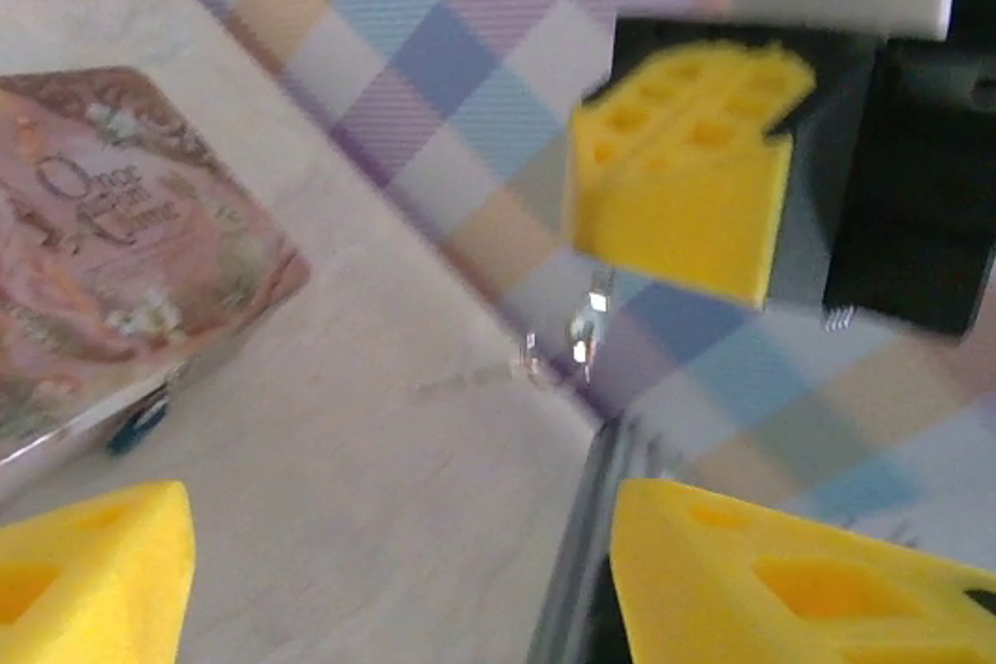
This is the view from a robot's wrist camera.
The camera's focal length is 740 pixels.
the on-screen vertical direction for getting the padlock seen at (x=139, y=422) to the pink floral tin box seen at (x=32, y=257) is up
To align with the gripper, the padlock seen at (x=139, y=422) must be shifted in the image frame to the right.
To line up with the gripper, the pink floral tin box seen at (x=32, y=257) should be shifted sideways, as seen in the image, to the right.
